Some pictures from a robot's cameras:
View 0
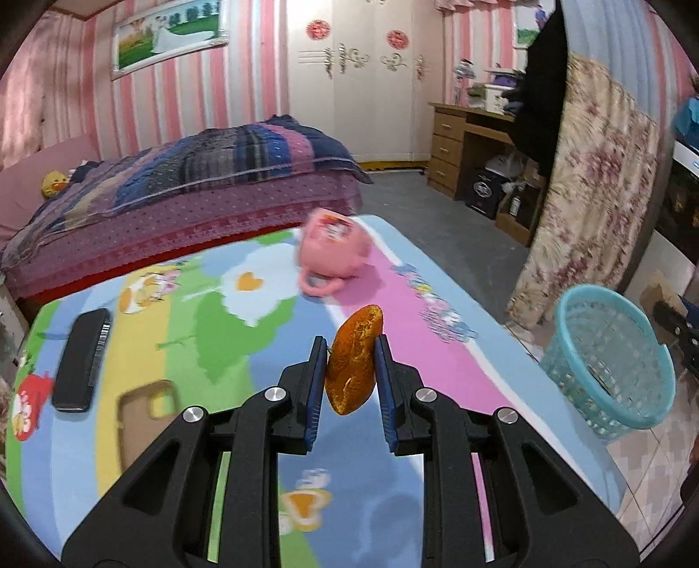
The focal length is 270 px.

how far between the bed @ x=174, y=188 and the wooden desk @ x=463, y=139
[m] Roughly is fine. 1.79 metres
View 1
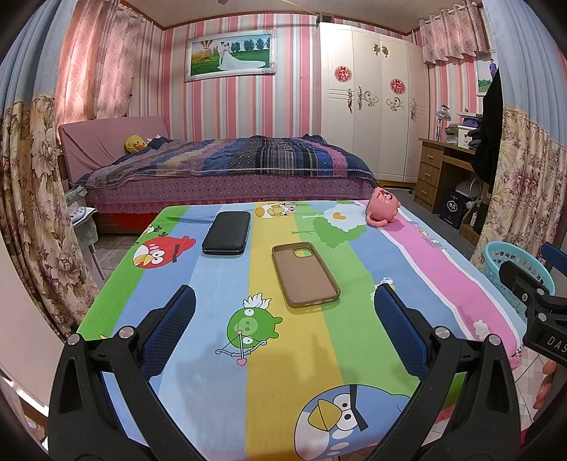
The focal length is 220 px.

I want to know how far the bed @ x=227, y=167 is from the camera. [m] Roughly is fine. 1.19 metres
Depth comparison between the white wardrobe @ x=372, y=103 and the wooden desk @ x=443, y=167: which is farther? The white wardrobe
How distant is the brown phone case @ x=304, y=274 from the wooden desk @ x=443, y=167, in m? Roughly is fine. 2.12 metres
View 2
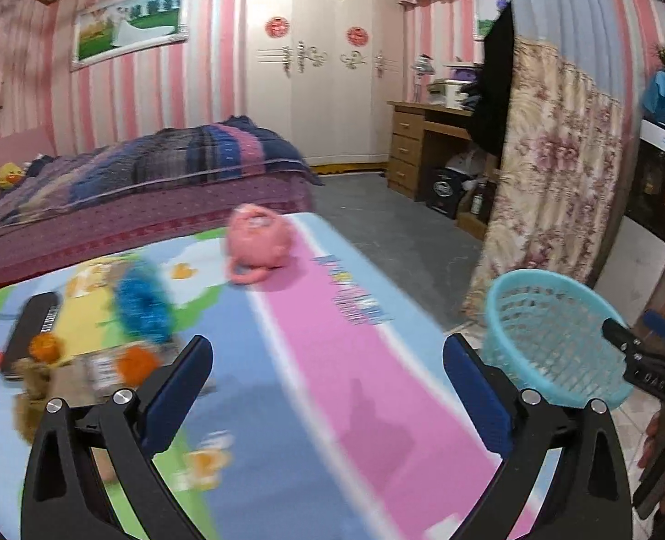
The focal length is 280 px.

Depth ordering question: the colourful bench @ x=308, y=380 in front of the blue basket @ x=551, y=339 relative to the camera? Yes
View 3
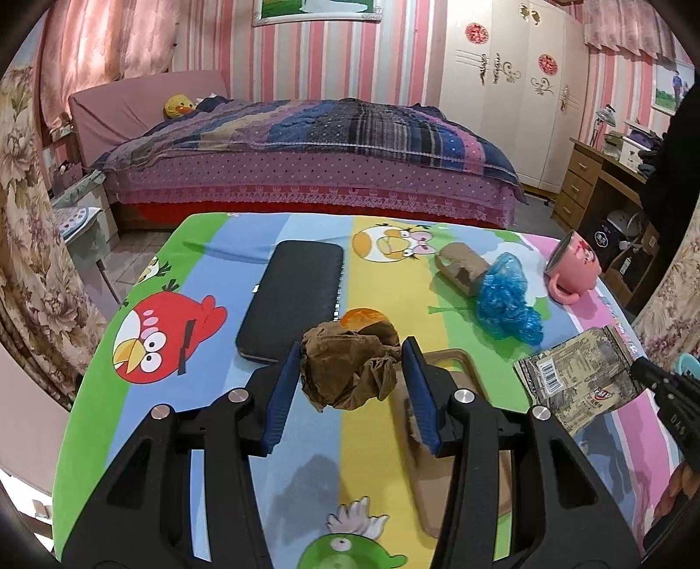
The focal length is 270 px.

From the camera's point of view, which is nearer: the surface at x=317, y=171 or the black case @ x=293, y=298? The black case @ x=293, y=298
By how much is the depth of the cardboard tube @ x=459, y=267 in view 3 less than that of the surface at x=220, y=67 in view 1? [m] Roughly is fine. 2.17 metres
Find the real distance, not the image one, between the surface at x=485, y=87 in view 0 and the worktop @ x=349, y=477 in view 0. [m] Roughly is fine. 2.39 metres
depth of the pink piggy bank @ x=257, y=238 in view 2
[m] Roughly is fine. 0.33 metres
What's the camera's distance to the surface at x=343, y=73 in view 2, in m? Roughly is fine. 2.11 metres
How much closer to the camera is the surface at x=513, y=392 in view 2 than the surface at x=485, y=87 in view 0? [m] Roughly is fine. 1.46 metres
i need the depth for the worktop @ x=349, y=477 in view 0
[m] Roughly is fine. 0.15 metres
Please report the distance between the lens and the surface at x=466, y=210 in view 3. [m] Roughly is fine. 0.99 metres
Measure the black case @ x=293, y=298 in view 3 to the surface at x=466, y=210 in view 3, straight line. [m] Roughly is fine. 0.95 metres
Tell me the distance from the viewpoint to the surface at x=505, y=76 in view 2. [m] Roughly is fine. 0.84 metres
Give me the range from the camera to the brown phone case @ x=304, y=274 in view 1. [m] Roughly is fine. 0.33 metres
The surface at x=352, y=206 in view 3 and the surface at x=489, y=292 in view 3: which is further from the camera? The surface at x=352, y=206 in view 3
